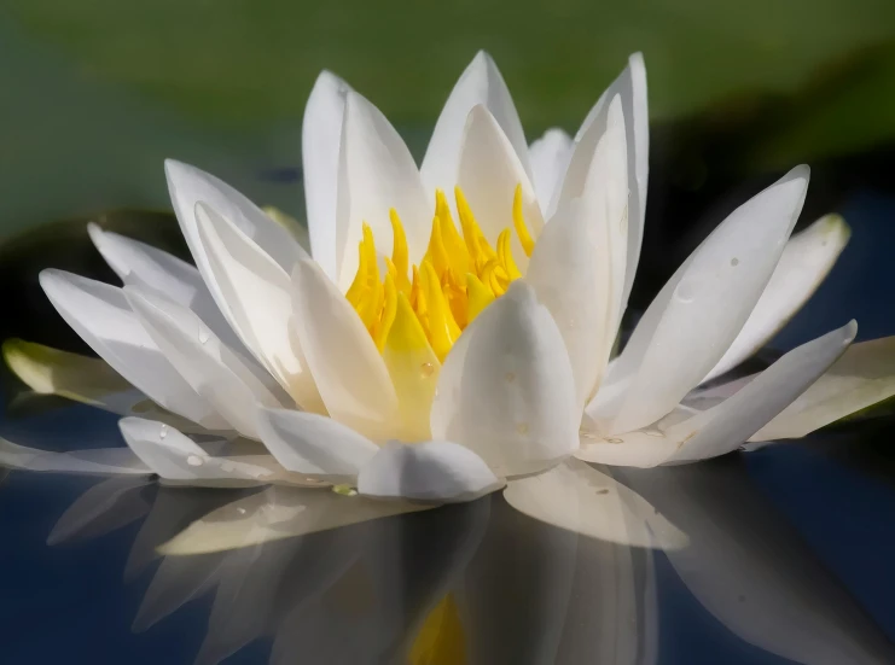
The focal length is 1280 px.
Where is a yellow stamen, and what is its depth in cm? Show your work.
Pixel: (522, 223)
Edges: (516, 186), (528, 255)
Apparent size = √((528 - 516)² + (255 - 186)²) = 70 px
True size ≈ 1.0 cm
Depth = focal length · true size / apparent size = 1280 · 1.0 / 70 = 18.3 cm
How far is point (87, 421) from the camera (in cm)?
19.0
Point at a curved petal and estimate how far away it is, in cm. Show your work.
Pixel: (702, 307)
Edges: (612, 432), (806, 167)
Apparent size = √((806 - 612)² + (432 - 167)²) = 328 px
True size ≈ 4.3 cm
Depth = focal length · true size / apparent size = 1280 · 4.3 / 328 = 16.8 cm
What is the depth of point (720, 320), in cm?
16.8
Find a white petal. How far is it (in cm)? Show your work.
Pixel: (279, 519)
Edges: (158, 548), (426, 505)
Apparent size = √((426 - 158)² + (548 - 505)²) = 271 px
True size ≈ 3.5 cm
Depth = focal length · true size / apparent size = 1280 · 3.5 / 271 = 16.5 cm
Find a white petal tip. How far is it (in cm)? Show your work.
Pixel: (428, 473)
Edges: (360, 472), (503, 483)
Apparent size = √((503 - 360)² + (483 - 472)²) = 143 px
True size ≈ 1.7 cm
Depth = focal length · true size / apparent size = 1280 · 1.7 / 143 = 15.2 cm
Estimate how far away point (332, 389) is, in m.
0.168
